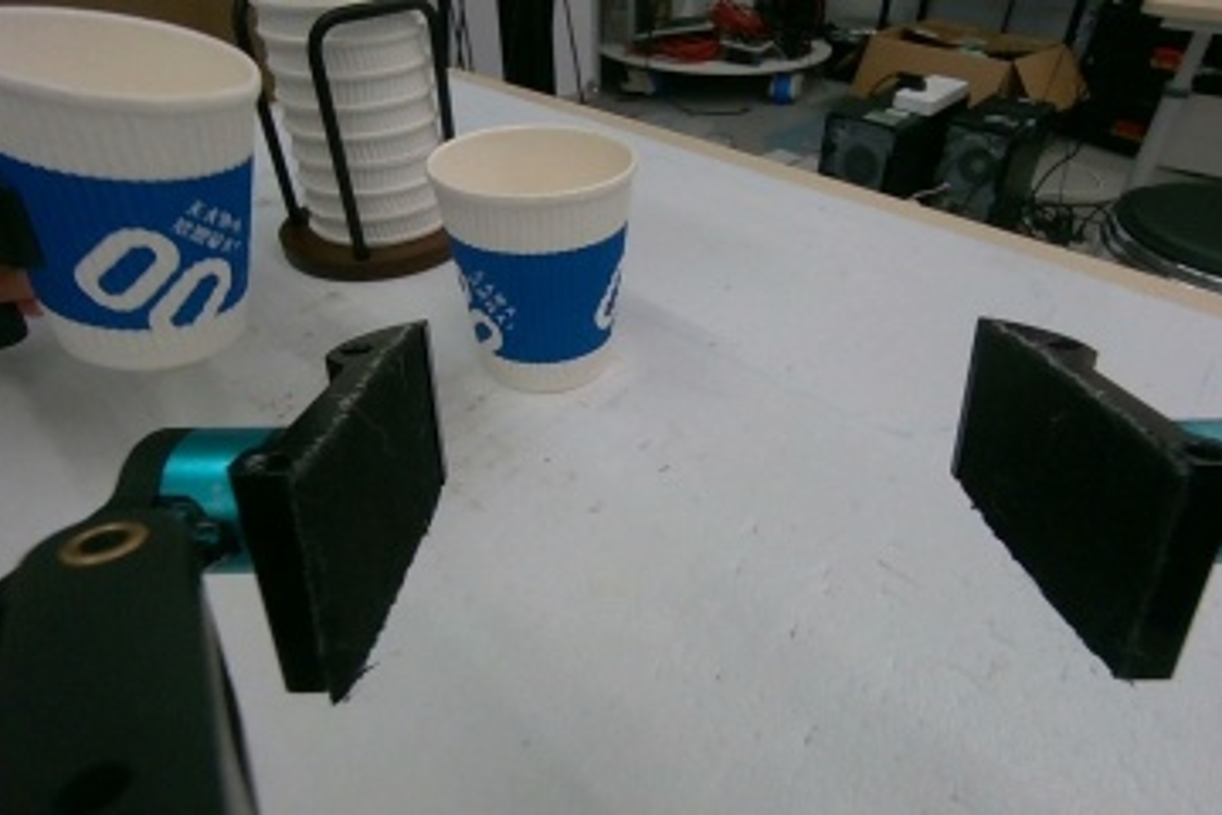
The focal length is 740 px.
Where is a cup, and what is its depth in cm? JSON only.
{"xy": [527, 239], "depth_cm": 26.2}
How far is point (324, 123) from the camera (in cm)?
34.4
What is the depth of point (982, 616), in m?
0.23
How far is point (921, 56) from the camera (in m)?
2.40
